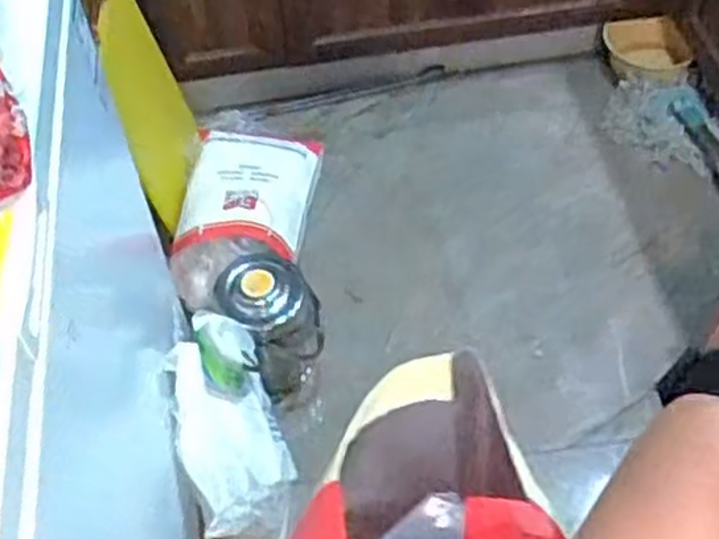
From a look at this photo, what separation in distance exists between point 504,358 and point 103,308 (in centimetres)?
70.2

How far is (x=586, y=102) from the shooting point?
1.806 meters

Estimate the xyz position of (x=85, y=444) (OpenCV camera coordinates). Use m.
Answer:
(-0.368, 0.235, 1.204)

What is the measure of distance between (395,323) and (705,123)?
0.712 meters

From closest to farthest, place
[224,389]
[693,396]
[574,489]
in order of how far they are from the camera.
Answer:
[693,396]
[224,389]
[574,489]

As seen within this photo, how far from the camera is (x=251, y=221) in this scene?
1.443 m

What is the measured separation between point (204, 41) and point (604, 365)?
910 mm

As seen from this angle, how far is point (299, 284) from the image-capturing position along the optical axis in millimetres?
1395

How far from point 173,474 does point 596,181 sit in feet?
3.174

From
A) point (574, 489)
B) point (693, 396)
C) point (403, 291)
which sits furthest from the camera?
point (403, 291)

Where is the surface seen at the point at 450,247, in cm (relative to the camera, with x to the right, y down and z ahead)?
(16.6, -4.1, 168.9)

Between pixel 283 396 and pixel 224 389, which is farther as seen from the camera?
pixel 283 396

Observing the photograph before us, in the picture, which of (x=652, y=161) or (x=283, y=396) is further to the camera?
(x=652, y=161)

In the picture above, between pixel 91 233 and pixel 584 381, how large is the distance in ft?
2.704

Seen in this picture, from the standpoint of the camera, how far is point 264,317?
4.422 ft

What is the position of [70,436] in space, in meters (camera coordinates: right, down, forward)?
(-0.385, 0.223, 1.197)

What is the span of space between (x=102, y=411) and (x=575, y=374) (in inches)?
30.88

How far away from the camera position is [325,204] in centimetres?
168.6

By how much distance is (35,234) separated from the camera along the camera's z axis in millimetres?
703

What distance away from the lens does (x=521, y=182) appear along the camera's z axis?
1.743m

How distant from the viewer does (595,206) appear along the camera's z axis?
1719mm

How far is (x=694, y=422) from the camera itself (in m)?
0.336

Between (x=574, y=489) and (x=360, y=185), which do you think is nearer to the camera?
(x=574, y=489)
